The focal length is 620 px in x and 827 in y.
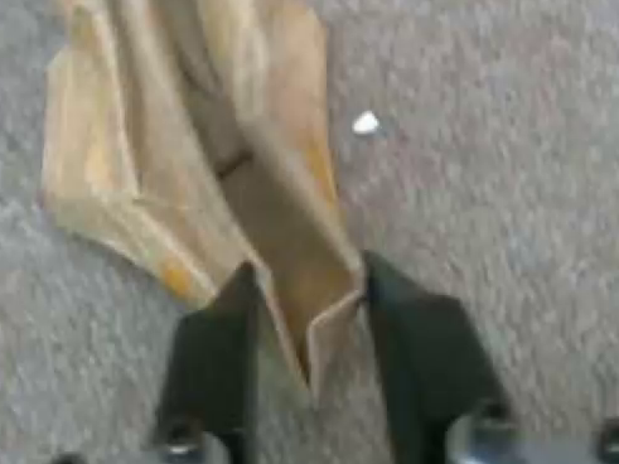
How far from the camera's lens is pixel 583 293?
16.4 centimetres

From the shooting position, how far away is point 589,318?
0.163 metres

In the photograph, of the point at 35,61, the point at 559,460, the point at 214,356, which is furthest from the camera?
the point at 35,61

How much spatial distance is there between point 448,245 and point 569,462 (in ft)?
0.291

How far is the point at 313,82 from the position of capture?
169 mm

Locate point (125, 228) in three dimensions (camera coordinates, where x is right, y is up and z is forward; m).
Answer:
(-0.044, 0.001, 0.146)

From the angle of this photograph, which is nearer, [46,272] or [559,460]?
[559,460]

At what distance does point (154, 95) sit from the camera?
141 mm

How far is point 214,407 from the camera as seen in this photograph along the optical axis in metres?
0.094

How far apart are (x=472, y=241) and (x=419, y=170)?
0.020m

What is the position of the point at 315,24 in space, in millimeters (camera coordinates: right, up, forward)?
(2, 45, 178)

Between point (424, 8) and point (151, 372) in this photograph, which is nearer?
point (151, 372)

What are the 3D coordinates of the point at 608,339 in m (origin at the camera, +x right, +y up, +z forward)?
(0.075, -0.020, 0.161)

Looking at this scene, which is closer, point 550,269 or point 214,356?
point 214,356

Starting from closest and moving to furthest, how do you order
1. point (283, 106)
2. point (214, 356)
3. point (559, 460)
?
1. point (559, 460)
2. point (214, 356)
3. point (283, 106)

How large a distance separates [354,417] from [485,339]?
0.120 feet

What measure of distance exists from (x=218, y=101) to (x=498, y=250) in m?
0.078

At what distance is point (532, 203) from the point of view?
171 mm

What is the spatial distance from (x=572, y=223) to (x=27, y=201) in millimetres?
145

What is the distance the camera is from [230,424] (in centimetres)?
9.2

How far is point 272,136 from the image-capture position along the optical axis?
5.73 inches

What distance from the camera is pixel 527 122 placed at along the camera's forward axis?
0.178 metres
